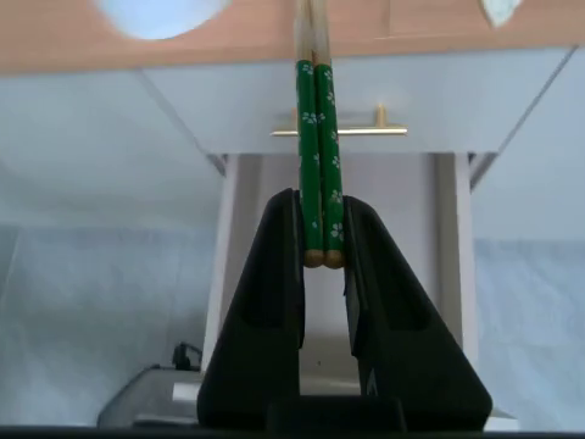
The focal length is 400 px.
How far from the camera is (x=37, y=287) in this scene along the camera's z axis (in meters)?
1.176

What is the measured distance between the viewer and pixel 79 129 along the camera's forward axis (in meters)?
0.543

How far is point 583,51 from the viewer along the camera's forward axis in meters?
0.354

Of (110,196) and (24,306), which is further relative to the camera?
(24,306)

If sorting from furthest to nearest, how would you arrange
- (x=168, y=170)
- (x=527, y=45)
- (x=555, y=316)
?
(x=555, y=316), (x=168, y=170), (x=527, y=45)

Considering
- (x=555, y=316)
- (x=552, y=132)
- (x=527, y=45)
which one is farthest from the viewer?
(x=555, y=316)

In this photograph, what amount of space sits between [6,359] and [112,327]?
13.56 inches

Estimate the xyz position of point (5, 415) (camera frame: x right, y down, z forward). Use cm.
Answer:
(-79.9, 54.6, 109.2)

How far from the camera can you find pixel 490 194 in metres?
0.682

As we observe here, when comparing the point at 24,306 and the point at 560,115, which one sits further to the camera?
the point at 24,306

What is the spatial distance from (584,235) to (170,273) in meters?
1.013

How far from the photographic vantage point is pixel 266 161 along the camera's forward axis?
0.716 m

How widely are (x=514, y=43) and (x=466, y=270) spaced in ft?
0.980

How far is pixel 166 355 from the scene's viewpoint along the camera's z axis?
1.053m

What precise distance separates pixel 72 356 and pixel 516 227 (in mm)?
1179

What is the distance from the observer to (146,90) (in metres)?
0.448

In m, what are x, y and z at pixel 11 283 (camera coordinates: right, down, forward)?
(-0.853, 0.195, 1.192)

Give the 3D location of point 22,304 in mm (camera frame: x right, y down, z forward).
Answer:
(-805, 253, 1170)

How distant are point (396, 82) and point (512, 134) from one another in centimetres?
18.8

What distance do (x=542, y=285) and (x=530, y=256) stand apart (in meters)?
0.074

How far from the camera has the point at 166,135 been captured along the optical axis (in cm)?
54.6

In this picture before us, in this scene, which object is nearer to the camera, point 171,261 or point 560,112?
point 560,112

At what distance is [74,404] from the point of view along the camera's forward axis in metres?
1.066
